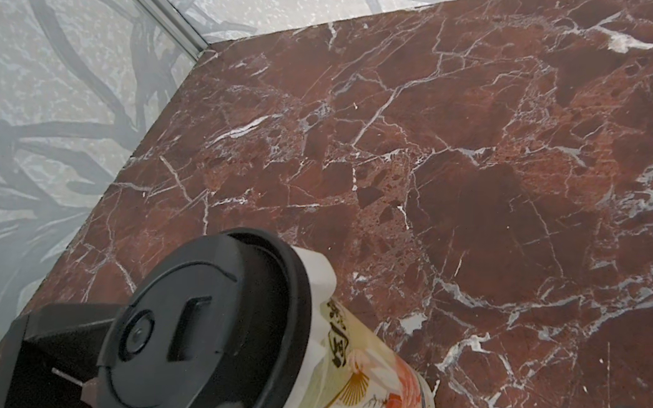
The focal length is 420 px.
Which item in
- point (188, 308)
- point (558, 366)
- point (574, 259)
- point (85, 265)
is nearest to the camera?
point (188, 308)

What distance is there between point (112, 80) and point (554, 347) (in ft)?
2.481

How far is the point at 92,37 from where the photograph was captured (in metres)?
0.742

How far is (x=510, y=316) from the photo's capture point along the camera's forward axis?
27.6 cm

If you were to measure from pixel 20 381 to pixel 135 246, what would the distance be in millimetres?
366

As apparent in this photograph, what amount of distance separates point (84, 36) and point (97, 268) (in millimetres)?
350

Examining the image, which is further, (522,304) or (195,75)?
(195,75)

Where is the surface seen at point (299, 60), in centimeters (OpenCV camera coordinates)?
(-3.3, -19.0, 61.2)

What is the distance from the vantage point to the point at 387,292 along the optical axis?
34.4 centimetres

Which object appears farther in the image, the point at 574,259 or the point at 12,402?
the point at 574,259

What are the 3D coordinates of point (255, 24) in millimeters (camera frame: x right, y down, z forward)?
(-112, -285, 743)

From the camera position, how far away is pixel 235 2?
28.11 inches

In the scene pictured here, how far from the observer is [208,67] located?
2.469ft

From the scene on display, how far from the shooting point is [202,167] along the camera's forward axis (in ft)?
1.968

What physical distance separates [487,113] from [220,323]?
31.2 cm

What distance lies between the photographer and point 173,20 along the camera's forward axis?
796 millimetres

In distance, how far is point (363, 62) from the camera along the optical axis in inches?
20.70

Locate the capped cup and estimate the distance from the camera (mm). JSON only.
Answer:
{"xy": [354, 405], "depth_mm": 187}
